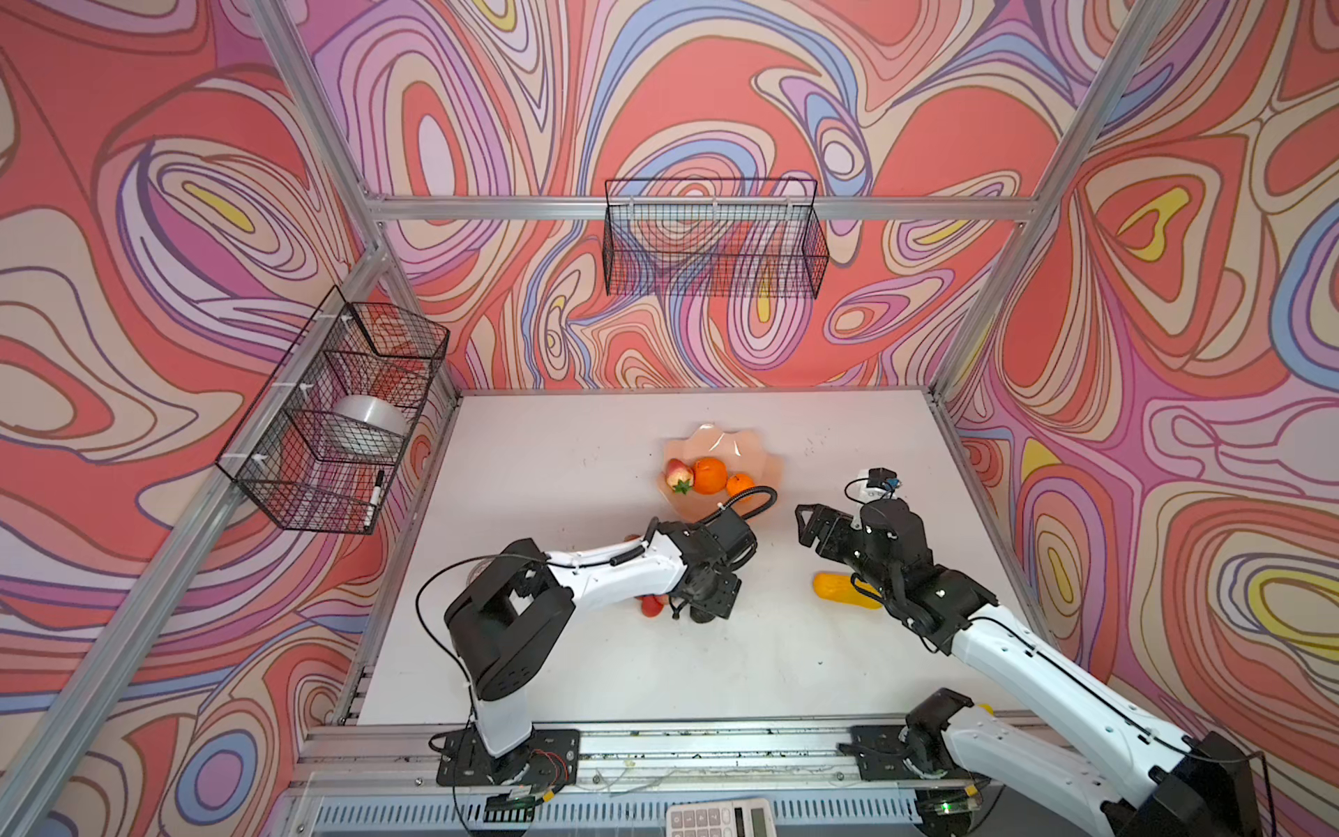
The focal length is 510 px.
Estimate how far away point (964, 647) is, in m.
0.536
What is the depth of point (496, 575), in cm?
49.3
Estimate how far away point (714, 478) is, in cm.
100.8
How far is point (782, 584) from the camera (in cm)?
92.3
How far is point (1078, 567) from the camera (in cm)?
84.9
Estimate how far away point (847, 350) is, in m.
1.201
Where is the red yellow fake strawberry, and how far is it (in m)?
(678, 476), 0.990 m
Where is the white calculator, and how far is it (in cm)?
(714, 812), 68.7 cm
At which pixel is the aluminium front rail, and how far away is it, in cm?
(757, 757), 76.0 cm
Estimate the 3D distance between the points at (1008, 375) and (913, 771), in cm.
75.5
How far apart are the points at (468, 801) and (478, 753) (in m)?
0.087
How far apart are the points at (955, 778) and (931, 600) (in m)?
0.363
